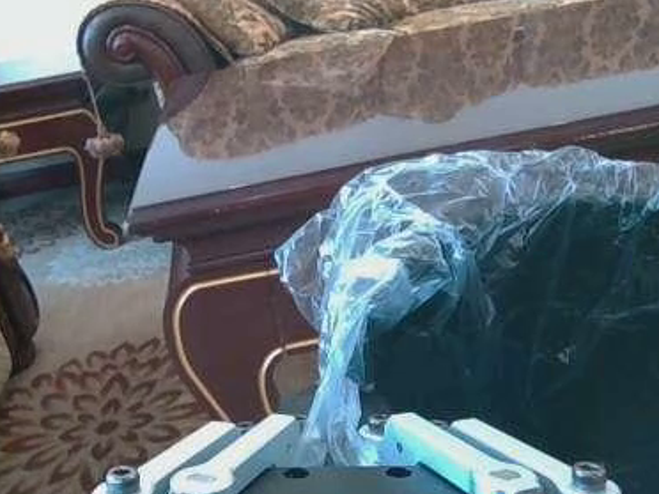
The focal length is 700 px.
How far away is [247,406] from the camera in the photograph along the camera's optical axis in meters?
0.756

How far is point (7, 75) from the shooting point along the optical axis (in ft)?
6.060

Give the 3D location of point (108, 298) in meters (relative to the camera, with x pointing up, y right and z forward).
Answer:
(-0.123, -0.527, 1.635)

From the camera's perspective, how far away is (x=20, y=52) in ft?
7.909

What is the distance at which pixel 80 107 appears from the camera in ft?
5.761

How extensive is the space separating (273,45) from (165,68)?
298 millimetres

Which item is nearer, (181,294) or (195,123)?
(181,294)

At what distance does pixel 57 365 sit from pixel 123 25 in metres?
0.810

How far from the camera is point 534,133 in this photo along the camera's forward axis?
67.0 cm

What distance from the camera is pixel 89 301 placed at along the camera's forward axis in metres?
1.629

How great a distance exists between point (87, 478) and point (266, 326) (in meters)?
0.522

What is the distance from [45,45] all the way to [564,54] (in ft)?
6.588

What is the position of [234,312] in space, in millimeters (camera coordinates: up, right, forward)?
(-67, -98, 711)

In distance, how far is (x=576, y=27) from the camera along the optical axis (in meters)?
1.161

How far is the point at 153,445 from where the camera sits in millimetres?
1106

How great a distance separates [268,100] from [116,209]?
3.977 feet

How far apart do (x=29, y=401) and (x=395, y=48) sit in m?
0.933

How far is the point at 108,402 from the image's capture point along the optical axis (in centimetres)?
122.9

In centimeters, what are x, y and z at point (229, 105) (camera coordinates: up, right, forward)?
(20.9, -14.9, 102.2)
